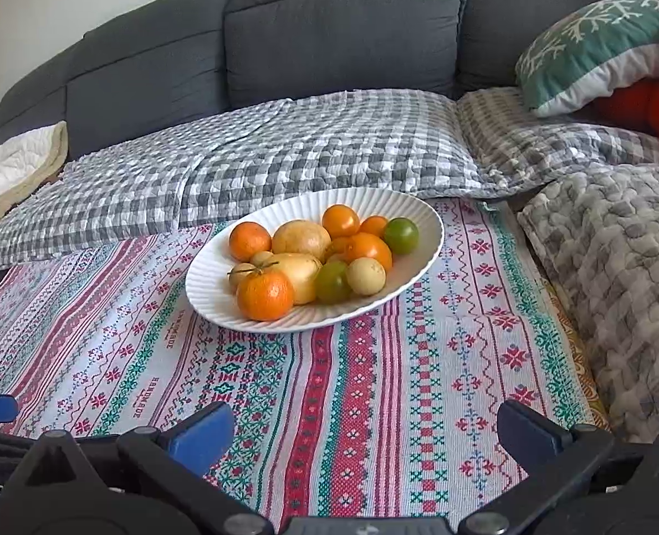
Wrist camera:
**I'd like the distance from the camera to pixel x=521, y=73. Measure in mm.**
Around 528 millimetres.

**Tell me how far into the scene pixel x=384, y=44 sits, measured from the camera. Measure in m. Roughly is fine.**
Around 0.80 metres.

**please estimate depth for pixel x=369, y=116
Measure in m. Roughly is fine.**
Around 0.66 metres.

